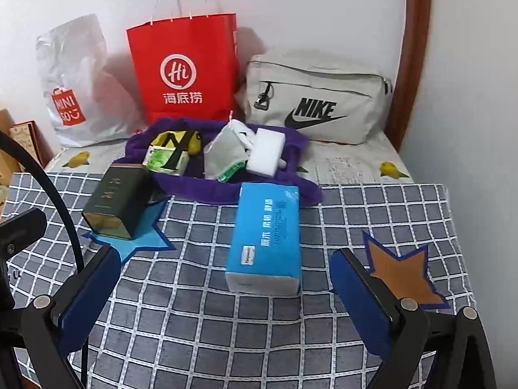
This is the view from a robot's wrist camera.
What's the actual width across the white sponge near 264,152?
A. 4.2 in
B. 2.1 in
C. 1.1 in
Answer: B
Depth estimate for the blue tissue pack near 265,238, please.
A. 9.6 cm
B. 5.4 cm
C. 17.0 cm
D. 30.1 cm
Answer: D
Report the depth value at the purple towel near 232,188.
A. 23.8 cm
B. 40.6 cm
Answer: B
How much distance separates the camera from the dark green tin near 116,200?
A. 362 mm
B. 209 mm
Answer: A
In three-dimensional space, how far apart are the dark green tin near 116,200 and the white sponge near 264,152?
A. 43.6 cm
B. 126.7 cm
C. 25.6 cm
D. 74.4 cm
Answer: C
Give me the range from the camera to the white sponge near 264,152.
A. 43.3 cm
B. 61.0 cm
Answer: A
